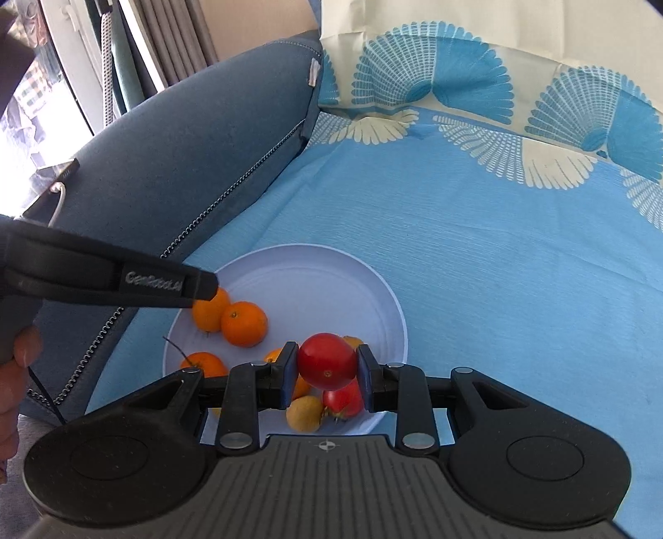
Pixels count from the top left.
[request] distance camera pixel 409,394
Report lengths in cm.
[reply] Depth: 7.8 cm.
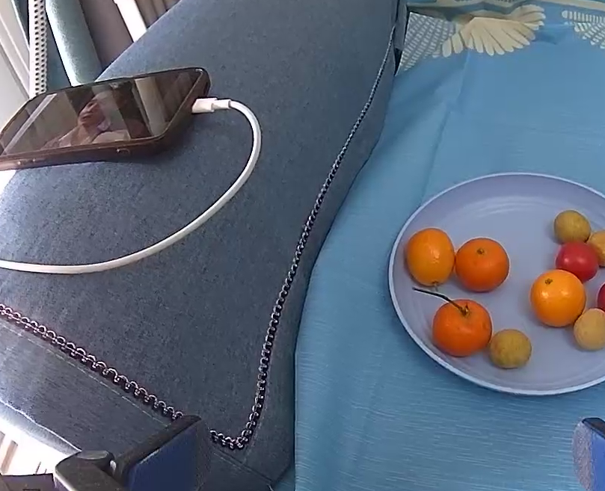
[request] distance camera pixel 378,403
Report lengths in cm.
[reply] Depth: 34.3 cm.
